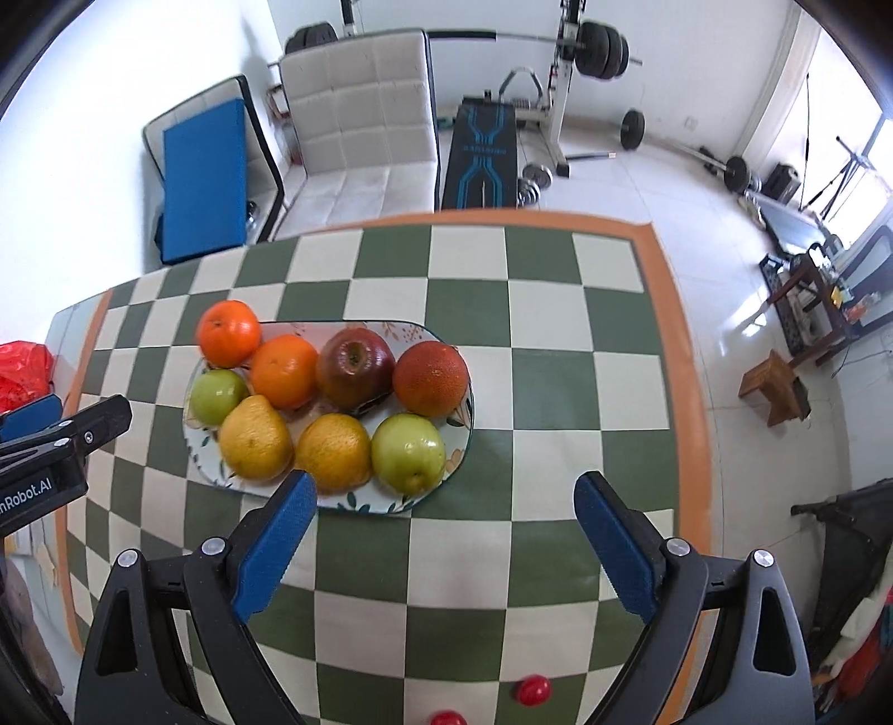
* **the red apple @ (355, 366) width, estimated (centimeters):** 6.1
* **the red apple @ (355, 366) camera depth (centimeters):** 24.0
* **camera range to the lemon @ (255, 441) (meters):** 0.222
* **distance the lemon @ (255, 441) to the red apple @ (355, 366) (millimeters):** 94
